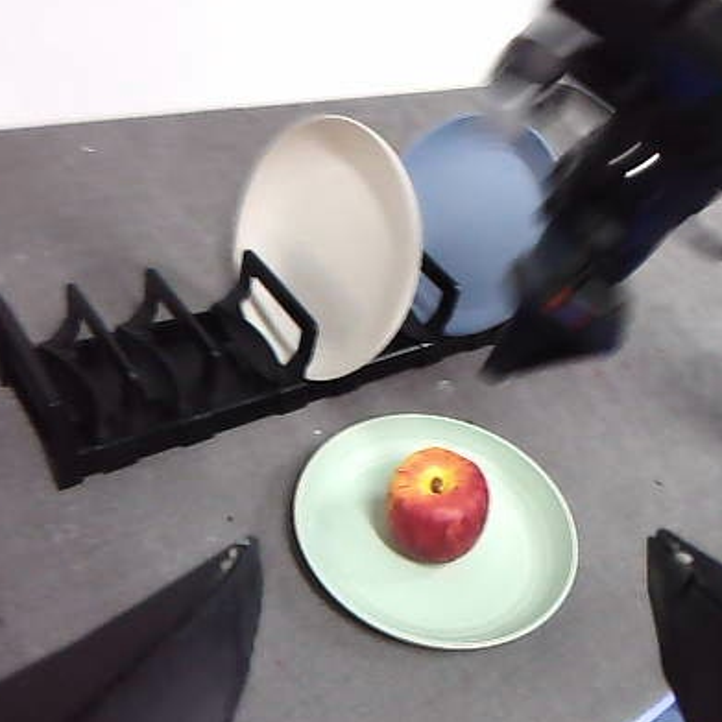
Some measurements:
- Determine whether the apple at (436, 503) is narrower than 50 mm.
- No.
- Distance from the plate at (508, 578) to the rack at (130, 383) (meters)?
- Approximately 0.307 m.
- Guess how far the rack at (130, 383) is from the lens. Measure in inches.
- Approximately 24.1 in.
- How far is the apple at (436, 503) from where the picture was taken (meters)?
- Approximately 0.540 m.
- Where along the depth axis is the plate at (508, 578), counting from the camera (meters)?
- Approximately 0.583 m.
